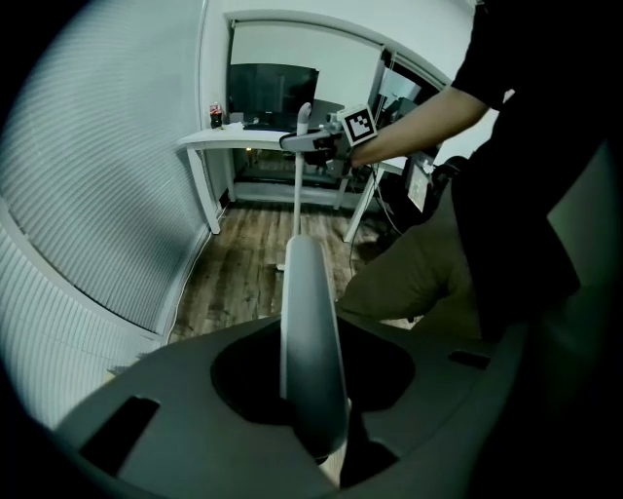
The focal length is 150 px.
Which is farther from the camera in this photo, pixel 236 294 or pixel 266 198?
pixel 266 198

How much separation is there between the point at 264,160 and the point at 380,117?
1421 millimetres

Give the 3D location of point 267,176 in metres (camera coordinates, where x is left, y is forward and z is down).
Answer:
(0.512, 1.673, -0.857)

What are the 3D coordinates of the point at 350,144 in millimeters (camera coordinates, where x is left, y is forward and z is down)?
(-84, 252, -203)

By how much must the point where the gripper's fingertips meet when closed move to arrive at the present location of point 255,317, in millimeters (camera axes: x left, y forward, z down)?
(303, 632, 340)

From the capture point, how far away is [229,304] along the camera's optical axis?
0.755 metres

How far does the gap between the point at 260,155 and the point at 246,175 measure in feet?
1.083

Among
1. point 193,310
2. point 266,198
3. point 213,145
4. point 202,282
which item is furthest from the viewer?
point 266,198

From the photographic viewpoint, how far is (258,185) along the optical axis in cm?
149.5

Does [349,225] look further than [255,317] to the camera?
Yes

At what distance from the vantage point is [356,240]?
4.284 feet

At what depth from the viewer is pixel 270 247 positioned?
1081 mm

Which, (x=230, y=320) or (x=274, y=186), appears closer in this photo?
(x=230, y=320)

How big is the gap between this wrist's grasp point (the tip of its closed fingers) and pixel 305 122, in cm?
35.1

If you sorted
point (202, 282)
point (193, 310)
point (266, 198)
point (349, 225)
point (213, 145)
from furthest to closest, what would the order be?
1. point (266, 198)
2. point (349, 225)
3. point (202, 282)
4. point (193, 310)
5. point (213, 145)

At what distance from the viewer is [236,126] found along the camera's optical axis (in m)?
0.788

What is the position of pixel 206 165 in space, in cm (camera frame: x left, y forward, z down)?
(78.5, 91.1, -62.6)

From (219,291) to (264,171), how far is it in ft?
5.089

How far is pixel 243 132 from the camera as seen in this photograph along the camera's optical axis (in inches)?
26.46

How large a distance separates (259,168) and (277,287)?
161.5 centimetres

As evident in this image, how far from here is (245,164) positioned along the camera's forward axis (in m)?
1.664

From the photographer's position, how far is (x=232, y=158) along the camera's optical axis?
4.339 ft

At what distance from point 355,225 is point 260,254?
2.476 ft

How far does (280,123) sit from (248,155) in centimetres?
86.1

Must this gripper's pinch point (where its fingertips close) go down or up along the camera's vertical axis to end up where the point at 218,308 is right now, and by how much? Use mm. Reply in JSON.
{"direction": "down", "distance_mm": 301}

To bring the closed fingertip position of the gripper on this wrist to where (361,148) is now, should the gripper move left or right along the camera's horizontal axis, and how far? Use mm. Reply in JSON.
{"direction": "right", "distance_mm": 104}

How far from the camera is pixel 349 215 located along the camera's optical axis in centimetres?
153.8
